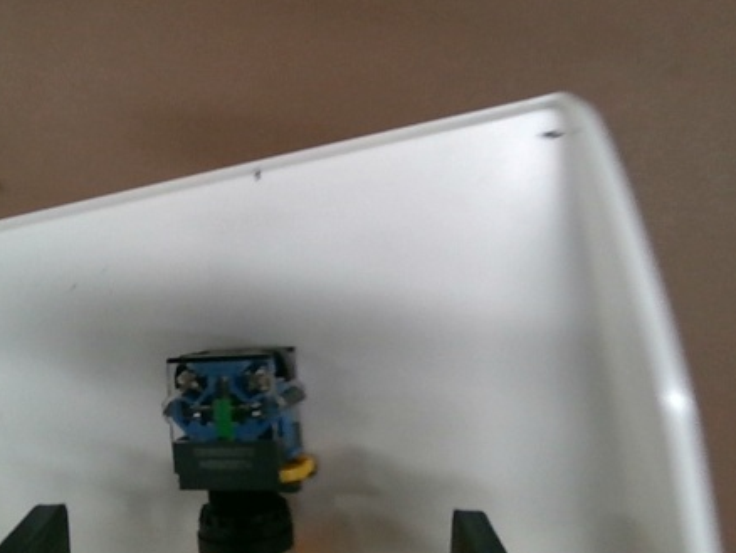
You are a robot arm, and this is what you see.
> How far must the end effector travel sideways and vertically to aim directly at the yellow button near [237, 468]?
left by 10 millimetres, then up by 2 millimetres
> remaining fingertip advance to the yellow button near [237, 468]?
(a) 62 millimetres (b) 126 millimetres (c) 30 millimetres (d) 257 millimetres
c
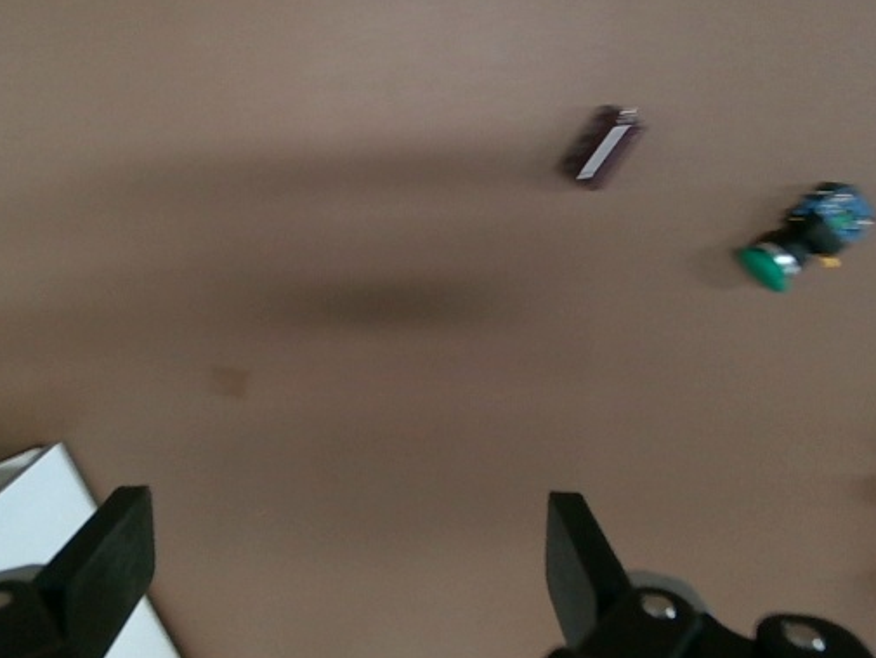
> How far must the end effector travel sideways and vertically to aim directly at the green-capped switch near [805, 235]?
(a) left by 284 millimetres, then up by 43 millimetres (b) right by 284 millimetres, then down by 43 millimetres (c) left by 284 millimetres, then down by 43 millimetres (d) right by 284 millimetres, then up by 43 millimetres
d
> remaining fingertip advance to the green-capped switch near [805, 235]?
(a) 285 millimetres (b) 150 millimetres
a
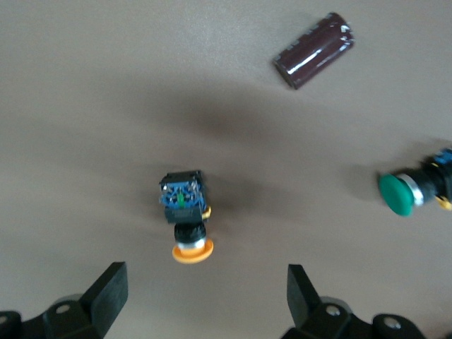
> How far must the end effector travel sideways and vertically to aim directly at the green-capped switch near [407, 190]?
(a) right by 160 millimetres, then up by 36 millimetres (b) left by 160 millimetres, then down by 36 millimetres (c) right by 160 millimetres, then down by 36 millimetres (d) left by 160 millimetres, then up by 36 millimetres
a
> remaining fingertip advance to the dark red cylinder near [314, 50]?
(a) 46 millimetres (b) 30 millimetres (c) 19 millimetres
a
